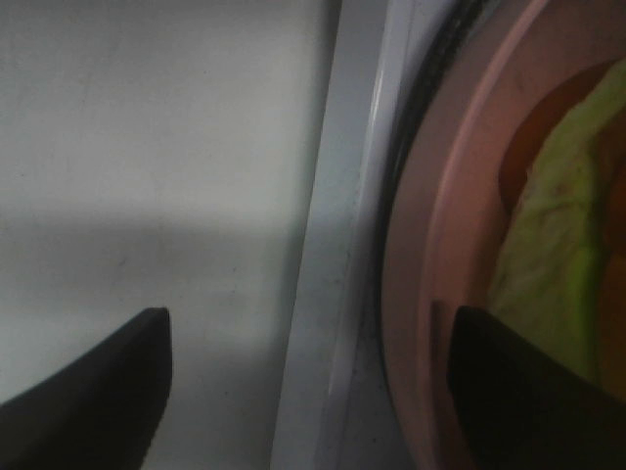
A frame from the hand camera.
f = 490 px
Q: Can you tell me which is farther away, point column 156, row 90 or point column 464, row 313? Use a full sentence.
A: Between point column 156, row 90 and point column 464, row 313, the object deeper in the scene is point column 156, row 90.
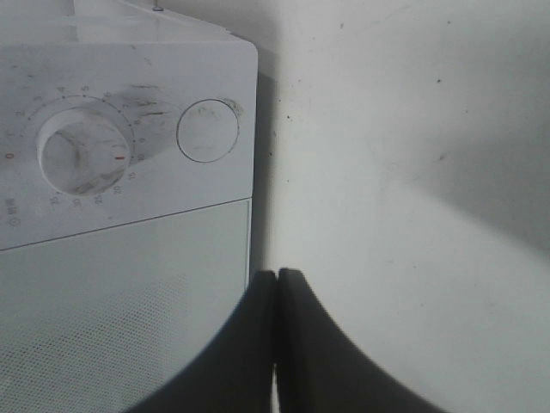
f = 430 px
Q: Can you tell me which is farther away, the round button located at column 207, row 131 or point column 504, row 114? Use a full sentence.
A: Between the round button located at column 207, row 131 and point column 504, row 114, the object deeper in the scene is the round button located at column 207, row 131.
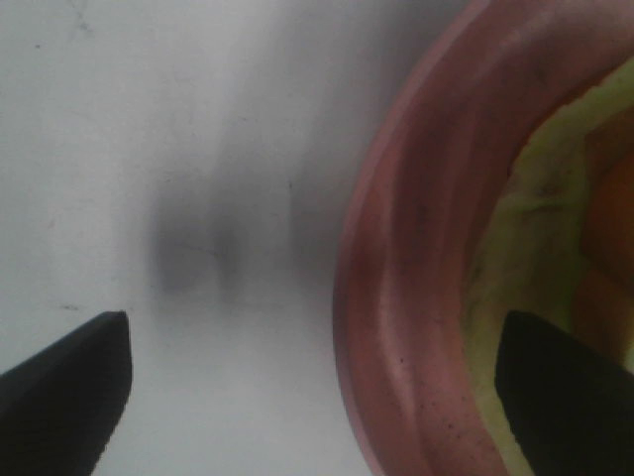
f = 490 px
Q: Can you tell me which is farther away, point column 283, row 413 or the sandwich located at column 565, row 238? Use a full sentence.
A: Between point column 283, row 413 and the sandwich located at column 565, row 238, the object deeper in the scene is point column 283, row 413.
